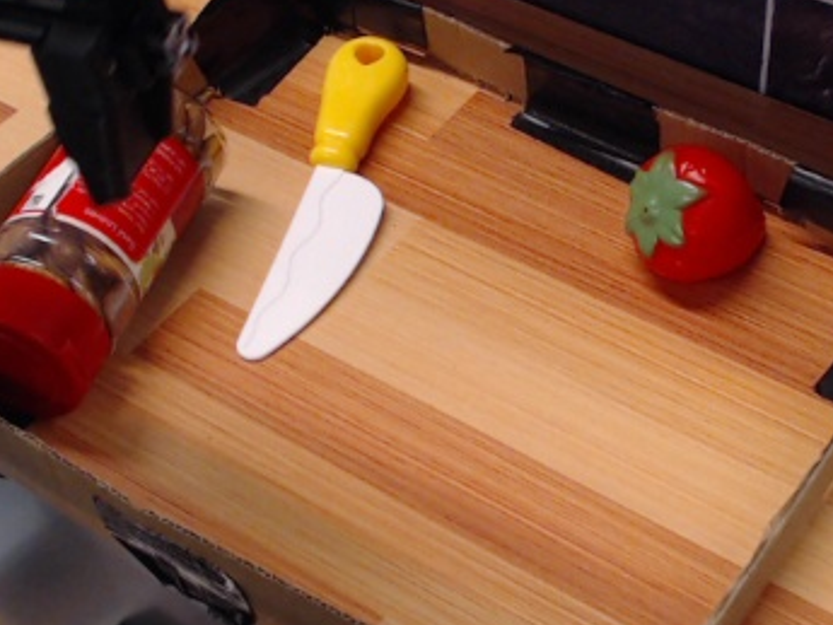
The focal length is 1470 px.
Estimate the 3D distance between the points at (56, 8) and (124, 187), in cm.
4.3
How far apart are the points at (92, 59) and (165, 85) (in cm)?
3.6
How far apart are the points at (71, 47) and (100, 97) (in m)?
0.013
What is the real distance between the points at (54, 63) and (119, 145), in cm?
2.5
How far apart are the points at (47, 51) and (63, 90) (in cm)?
1.0
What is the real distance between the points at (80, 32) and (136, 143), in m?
0.045
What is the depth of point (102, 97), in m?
0.299
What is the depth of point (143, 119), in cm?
33.3
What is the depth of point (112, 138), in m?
0.310
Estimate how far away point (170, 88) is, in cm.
32.8
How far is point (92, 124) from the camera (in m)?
0.306
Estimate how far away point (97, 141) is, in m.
0.310
